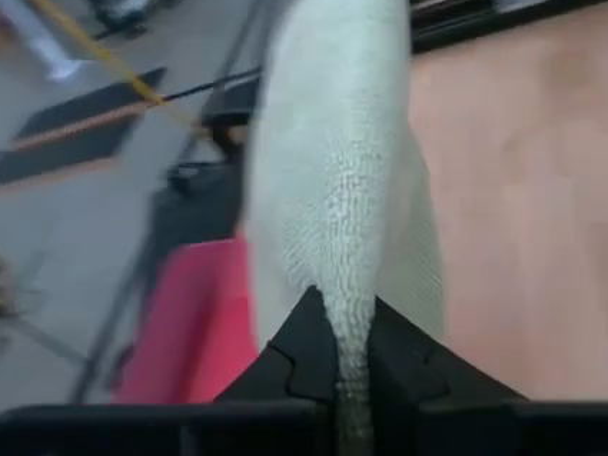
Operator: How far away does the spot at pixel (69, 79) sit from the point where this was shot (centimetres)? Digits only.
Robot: 348.0
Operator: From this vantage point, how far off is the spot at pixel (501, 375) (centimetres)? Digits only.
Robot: 27.6
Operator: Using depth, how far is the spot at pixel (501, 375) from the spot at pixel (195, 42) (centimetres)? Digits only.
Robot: 313.4
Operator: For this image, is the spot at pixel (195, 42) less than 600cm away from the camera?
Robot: Yes
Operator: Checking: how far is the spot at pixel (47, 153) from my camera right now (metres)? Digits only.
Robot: 2.815
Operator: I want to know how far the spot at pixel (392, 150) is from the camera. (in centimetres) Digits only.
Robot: 11.9
